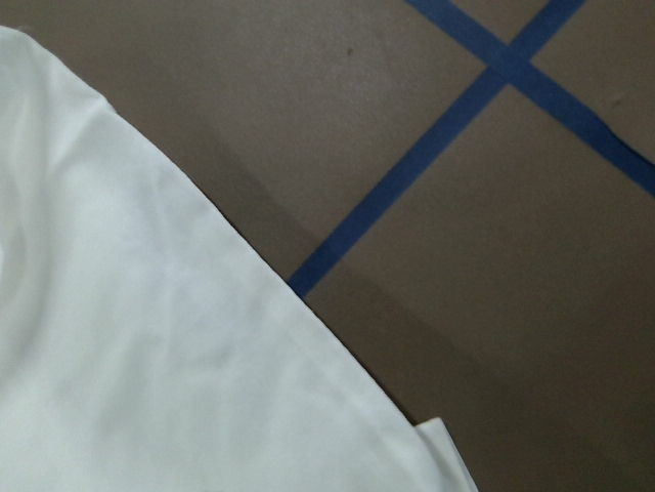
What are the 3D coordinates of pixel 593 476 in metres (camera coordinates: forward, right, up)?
(0.158, 0.089, -0.078)

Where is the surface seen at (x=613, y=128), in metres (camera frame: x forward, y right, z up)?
(0.163, 0.098, 0.040)

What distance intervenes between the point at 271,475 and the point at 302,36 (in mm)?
179

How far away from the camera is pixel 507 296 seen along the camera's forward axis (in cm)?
16.9

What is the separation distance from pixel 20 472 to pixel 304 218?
182mm

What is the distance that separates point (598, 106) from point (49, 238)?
23.9 cm

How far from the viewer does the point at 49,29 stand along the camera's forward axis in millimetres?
238

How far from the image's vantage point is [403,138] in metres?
0.184

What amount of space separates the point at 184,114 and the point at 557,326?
17.5cm

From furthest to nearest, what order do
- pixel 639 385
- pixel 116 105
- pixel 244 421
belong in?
pixel 116 105 → pixel 244 421 → pixel 639 385

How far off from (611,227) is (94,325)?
0.699 feet

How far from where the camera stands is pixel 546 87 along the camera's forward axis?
171 millimetres

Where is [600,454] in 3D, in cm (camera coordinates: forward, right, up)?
(15.8, 9.1, -7.0)

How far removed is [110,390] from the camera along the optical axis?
0.209 meters

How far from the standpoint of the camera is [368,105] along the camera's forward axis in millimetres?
189

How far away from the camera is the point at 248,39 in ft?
0.678

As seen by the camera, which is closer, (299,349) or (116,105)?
(299,349)

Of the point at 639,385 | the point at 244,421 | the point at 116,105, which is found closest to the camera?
the point at 639,385

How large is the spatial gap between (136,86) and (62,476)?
0.182m

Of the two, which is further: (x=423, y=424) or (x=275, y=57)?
(x=275, y=57)

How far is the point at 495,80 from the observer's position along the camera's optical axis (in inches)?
6.93

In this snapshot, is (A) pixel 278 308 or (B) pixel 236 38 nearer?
(A) pixel 278 308

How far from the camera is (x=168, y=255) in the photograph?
0.204 meters
